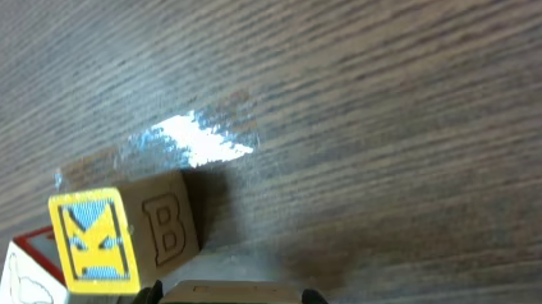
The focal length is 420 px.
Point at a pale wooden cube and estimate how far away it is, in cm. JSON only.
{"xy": [124, 224], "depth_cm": 10.9}
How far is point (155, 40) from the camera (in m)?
0.13
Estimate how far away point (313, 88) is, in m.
0.11
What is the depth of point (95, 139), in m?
0.15
